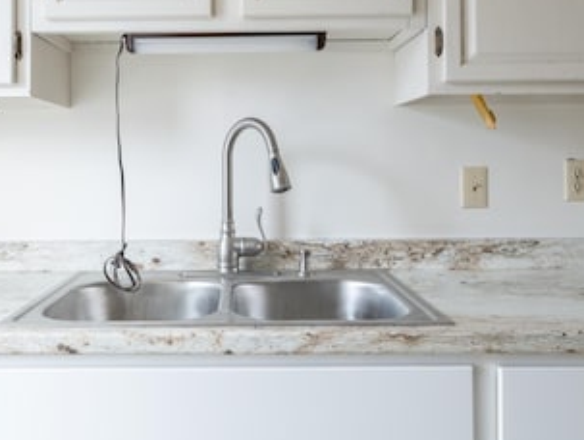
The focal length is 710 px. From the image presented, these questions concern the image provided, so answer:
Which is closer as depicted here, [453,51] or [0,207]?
[453,51]

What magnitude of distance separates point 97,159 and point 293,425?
947 mm

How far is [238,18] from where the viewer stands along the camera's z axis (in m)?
1.49

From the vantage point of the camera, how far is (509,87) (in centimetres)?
150

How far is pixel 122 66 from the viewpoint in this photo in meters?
1.82

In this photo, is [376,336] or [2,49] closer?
[376,336]

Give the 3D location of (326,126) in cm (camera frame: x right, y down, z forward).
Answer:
(9, -25, 185)

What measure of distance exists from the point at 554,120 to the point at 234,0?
35.7 inches

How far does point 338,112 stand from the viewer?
184 cm

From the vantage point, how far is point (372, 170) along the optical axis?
1857 mm

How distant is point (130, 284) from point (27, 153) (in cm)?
45

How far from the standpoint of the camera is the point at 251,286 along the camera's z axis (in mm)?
1760

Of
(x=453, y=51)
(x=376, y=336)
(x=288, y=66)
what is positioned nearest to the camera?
(x=376, y=336)

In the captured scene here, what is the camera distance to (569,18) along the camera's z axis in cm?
146

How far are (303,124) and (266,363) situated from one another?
0.79 m

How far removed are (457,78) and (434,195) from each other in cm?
45

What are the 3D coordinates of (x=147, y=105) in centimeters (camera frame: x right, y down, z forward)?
(-38, -30, 183)

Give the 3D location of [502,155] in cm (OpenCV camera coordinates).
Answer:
(55, -17, 185)

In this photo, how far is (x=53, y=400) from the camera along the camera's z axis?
1236 millimetres

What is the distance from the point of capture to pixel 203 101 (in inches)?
72.4

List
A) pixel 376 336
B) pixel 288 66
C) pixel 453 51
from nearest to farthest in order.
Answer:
pixel 376 336 → pixel 453 51 → pixel 288 66

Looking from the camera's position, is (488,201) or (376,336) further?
(488,201)

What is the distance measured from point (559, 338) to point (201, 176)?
992 mm
